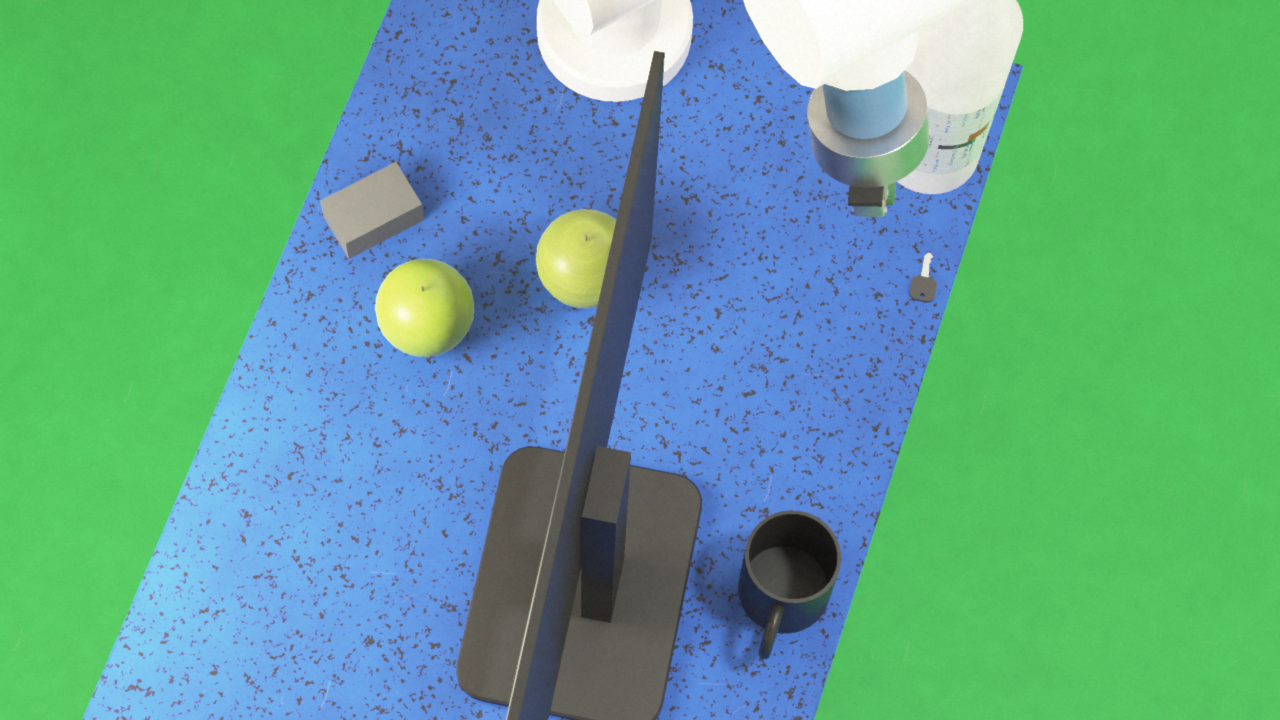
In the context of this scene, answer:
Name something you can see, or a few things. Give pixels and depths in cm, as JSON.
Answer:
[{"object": "key", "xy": [923, 283], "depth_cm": 218.2}, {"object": "mug", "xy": [788, 574], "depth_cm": 208.4}]

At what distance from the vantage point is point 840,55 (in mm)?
1623

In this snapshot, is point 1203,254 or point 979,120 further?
point 1203,254

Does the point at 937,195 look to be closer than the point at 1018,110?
Yes

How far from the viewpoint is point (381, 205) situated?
216.3 centimetres

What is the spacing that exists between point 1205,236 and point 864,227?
0.84m

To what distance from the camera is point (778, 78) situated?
225.4cm

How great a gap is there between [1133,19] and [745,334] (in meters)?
1.05

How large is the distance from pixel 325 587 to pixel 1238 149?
53.78 inches

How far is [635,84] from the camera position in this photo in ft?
7.26

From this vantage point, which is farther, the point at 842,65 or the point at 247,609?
the point at 247,609

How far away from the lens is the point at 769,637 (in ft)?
6.53

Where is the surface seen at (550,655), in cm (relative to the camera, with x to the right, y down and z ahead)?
(-6.3, 20.8, 178.0)

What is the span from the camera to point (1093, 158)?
9.649 feet

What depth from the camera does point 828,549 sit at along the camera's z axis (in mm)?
2034

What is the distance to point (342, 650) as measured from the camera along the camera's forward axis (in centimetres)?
205.6

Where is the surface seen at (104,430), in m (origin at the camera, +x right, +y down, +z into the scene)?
(-0.590, 0.078, 2.790)

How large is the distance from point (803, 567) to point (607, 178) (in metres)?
0.39
